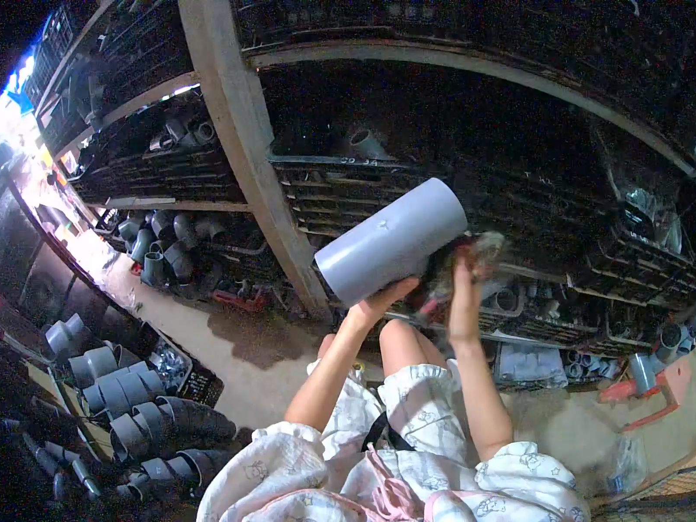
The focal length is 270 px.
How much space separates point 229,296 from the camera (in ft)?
3.844

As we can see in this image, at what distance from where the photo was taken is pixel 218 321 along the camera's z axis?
4.019ft

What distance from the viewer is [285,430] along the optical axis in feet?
0.925

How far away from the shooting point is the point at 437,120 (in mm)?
413

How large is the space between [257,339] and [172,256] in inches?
23.82

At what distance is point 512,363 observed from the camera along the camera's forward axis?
749mm

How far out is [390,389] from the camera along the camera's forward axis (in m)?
0.504

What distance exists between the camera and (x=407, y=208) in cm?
24.4

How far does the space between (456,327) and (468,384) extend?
9.3cm

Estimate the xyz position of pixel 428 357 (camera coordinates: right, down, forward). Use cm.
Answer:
(17.9, 22.2, 56.4)

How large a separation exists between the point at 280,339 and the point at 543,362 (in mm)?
1088

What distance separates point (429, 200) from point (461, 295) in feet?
0.357

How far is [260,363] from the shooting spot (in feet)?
3.849

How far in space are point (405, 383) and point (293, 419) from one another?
25.1 centimetres

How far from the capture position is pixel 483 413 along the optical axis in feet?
0.917

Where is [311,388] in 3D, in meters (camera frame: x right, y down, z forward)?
(-0.051, 0.164, 0.318)

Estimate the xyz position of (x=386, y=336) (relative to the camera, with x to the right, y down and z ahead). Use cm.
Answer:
(8.7, 17.5, 59.8)

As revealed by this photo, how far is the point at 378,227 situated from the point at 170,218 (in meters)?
0.763
